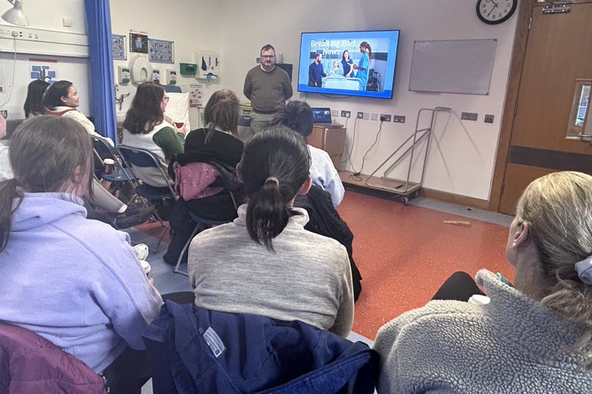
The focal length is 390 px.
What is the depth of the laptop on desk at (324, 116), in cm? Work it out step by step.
Endpoints: (314, 124), (341, 124)
Actual size ~ 35.3 cm
Size in pixels = 341 - 314 = 27 px
Depth = focal length * actual size / size in pixels = 390 * 35.3 / 27 = 509.9 cm
